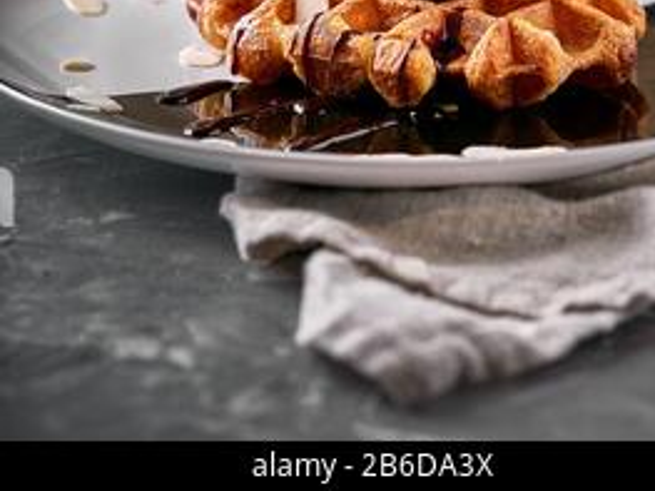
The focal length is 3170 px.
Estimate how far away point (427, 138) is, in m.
0.831
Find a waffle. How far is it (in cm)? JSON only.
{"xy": [424, 36], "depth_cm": 85.2}
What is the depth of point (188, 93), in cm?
85.8
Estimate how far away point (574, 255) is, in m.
0.788
